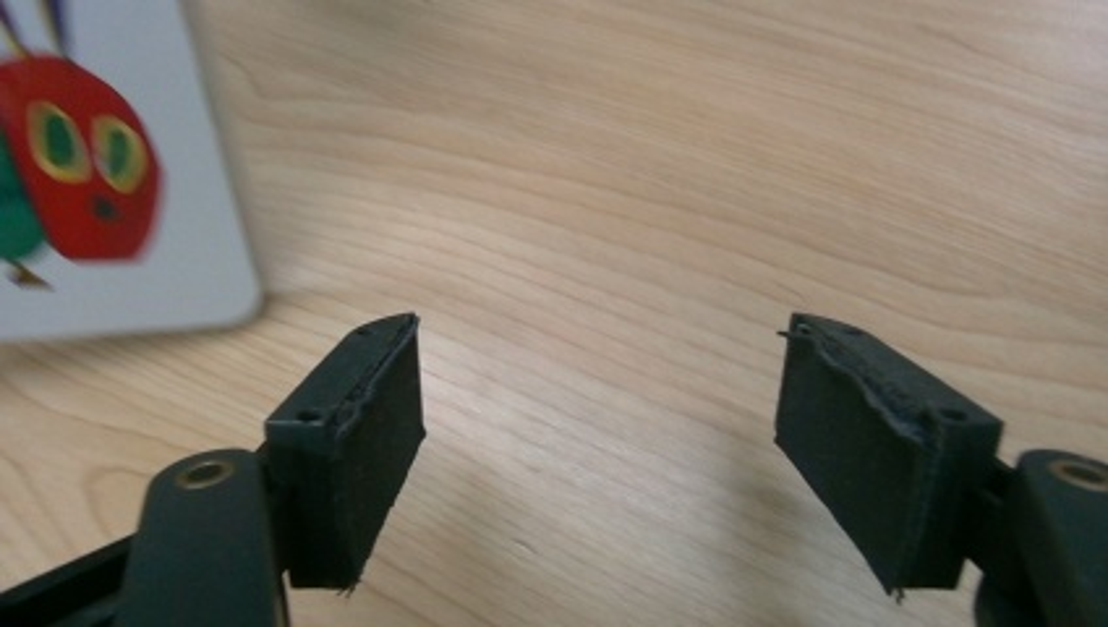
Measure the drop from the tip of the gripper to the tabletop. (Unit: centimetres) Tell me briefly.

The tips are 2 centimetres up.

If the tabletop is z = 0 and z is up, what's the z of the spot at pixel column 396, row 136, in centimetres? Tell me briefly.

It's 0 centimetres up.

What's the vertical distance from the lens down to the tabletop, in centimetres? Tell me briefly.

It's 12 centimetres up.

